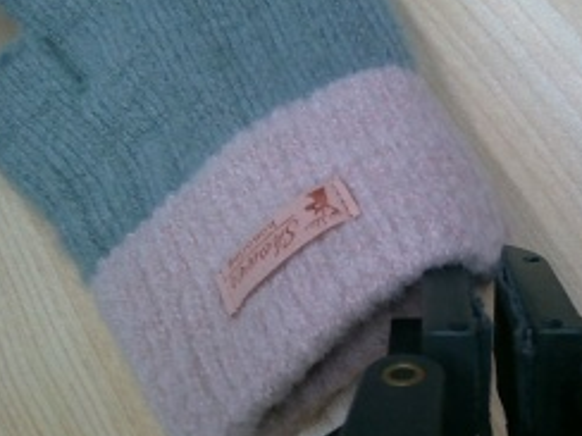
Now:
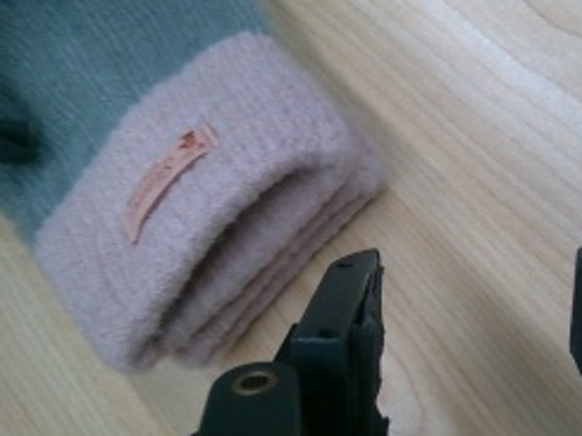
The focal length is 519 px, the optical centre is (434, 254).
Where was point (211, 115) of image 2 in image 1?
[349, 170]
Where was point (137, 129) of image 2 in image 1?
[247, 166]
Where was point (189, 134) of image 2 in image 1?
[319, 191]
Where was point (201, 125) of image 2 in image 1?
[334, 180]
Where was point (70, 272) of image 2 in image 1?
[144, 333]
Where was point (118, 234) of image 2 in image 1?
[210, 296]
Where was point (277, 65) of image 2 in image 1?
[434, 123]
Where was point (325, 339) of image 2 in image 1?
on the gripper
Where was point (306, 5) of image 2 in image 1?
[439, 25]
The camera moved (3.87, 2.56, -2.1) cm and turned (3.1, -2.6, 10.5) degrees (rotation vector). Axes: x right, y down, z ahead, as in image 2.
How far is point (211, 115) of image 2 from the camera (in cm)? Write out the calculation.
Match in image 1: (349, 170)
Lens distortion: small
With the camera's turn undone = (349, 170) rotated by (-3.1, 2.6, -10.5) degrees = (362, 213)
Parallax in x = 362 - 211 = 151 px
Pixels from centre = 362 - 434 = -72 px
Depth = (focal length * move right - pixels from centre * move ahead) / parallax = (519 * 3.87 - (-72) * (-2.1)) / 151 = (2008.53 - 151.2) / 151 = 1857.33 / 151 = 12.3 cm
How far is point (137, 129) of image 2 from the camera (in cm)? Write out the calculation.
Match in image 1: (247, 166)
Lens distortion: small
With the camera's turn undone = (247, 166) rotated by (-3.1, 2.6, -10.5) degrees = (264, 228)
Parallax in x = 264 - 137 = 127 px
Pixels from centre = 264 - 434 = -170 px
Depth = (focal length * move right - pixels from centre * move ahead) / parallax = (519 * 3.87 - (-170) * (-2.1)) / 127 = (2008.53 - 357) / 127 = 1651.53 / 127 = 13.0 cm
